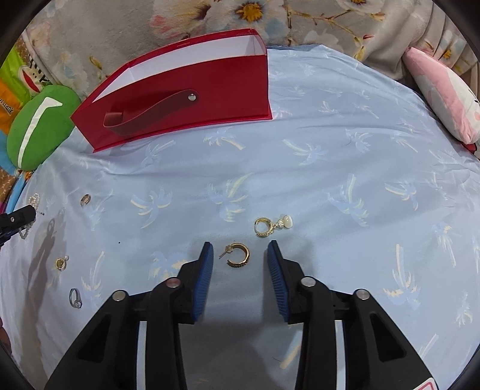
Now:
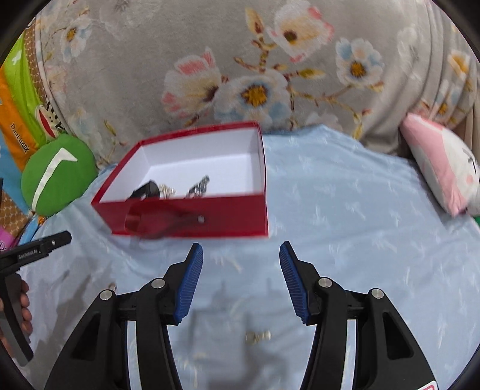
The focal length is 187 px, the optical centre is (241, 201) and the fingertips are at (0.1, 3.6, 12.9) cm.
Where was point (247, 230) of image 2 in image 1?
[247, 114]
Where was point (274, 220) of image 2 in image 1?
[277, 107]
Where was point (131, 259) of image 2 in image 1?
[109, 164]
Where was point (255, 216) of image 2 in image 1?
[256, 94]
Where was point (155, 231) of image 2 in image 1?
[138, 118]
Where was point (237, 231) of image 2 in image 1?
[236, 116]
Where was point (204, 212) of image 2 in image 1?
[195, 89]
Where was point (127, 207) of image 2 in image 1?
[107, 105]
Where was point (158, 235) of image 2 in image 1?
[142, 131]
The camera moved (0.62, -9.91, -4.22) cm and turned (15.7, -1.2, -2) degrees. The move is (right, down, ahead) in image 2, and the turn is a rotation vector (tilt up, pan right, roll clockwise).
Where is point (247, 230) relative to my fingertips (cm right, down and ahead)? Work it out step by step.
In image 1: (247, 114)
Lens distortion: too large to triangulate
Depth ≈ 29.2 cm
Right of the camera = (x − centre x) × depth ÷ focal length = (247 − 241) × 29.2 ÷ 187 = 0.9 cm
Down from the camera = (y − centre y) × depth ÷ focal length = (230 − 201) × 29.2 ÷ 187 = 4.5 cm
From the fingertips = (right, down, depth) − fingertips = (0.9, 4.5, 29.2) − (0.1, 3.6, 12.9) = (0.8, 0.9, 16.3) cm
If I closed now, would that point be between the fingertips? no
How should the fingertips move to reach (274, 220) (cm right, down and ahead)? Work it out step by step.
In image 1: (277, 107)
Lens distortion: too large to triangulate
Depth ≈ 32.2 cm
Right of the camera = (x − centre x) × depth ÷ focal length = (274 − 241) × 32.2 ÷ 187 = 5.7 cm
Down from the camera = (y − centre y) × depth ÷ focal length = (220 − 201) × 32.2 ÷ 187 = 3.3 cm
From the fingertips = (right, down, depth) − fingertips = (5.7, 3.3, 32.2) − (0.1, 3.6, 12.9) = (5.6, -0.3, 19.3) cm
If I closed now, would that point be between the fingertips? no
